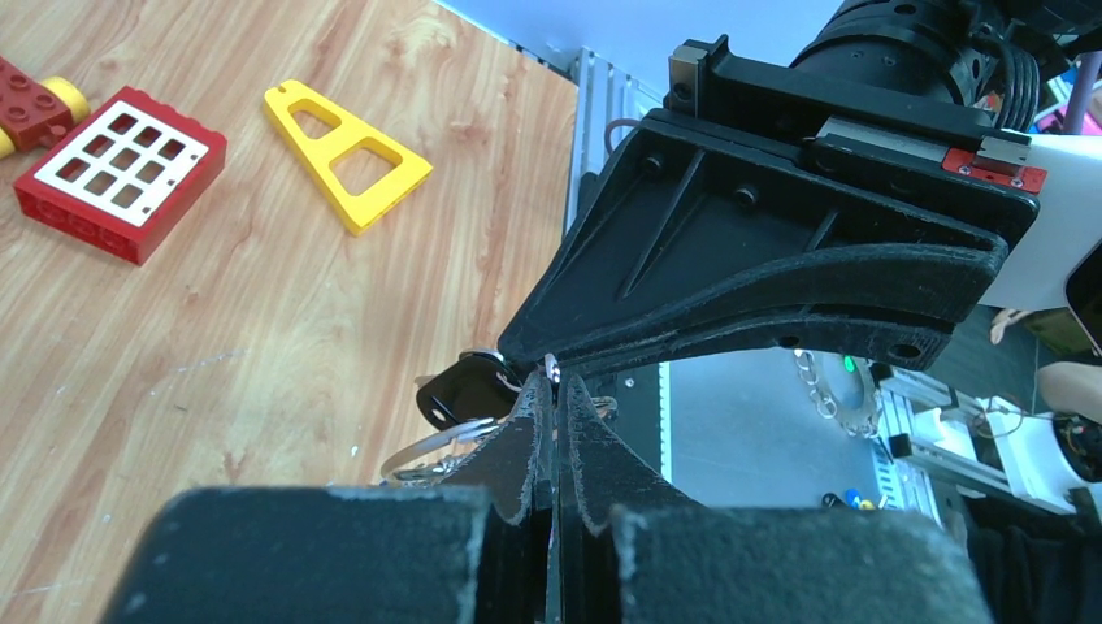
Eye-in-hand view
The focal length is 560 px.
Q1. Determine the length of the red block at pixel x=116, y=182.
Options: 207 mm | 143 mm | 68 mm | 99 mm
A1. 99 mm

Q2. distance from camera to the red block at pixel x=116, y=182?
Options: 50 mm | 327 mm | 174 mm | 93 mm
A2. 327 mm

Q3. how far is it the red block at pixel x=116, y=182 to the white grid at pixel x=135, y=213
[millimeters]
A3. 22 mm

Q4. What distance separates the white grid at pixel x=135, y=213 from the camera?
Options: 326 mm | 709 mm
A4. 326 mm

